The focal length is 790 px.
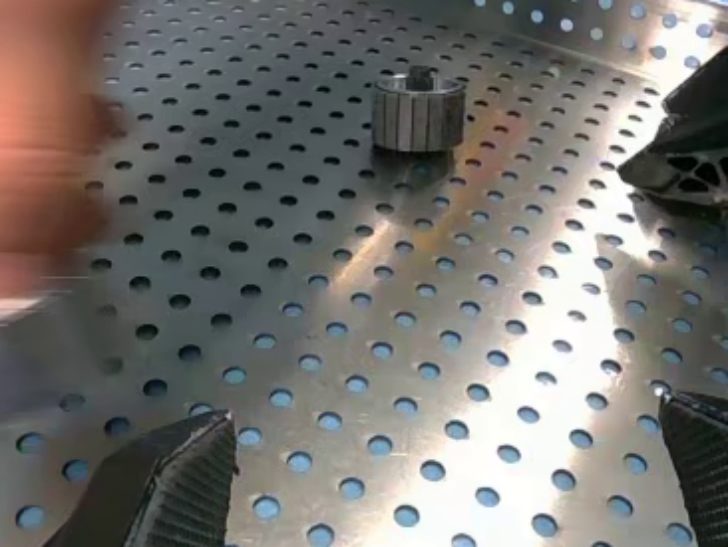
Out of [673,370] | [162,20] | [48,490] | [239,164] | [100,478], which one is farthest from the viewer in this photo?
[162,20]

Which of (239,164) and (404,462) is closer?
(404,462)

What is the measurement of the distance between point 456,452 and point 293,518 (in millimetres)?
46

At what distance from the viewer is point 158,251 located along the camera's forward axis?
24.7 centimetres

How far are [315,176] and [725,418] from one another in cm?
21.0

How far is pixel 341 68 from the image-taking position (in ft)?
1.137

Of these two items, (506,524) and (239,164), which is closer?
(506,524)

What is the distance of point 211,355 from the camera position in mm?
216

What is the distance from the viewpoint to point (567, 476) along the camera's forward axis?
0.196 metres

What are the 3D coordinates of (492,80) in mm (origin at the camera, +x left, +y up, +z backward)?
(-57, 85, -352)

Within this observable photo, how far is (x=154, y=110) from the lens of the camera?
1.010 ft

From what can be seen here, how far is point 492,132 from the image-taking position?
0.319 m

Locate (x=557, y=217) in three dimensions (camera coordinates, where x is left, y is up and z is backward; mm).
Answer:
(-69, 19, -278)

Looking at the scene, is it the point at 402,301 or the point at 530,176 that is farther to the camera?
the point at 530,176

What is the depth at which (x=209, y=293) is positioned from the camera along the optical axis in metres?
0.235

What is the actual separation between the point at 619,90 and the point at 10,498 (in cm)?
29.6

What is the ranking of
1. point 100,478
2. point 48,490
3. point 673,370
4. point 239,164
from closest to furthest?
point 100,478 → point 48,490 → point 673,370 → point 239,164

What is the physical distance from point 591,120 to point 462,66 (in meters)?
0.065

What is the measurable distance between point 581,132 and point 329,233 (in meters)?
0.126

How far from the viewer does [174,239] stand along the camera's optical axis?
0.252m

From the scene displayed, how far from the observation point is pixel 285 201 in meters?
0.277

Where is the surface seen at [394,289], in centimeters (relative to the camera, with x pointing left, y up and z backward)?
(-0.9, -0.5, -24.1)

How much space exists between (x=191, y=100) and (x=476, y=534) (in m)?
0.209
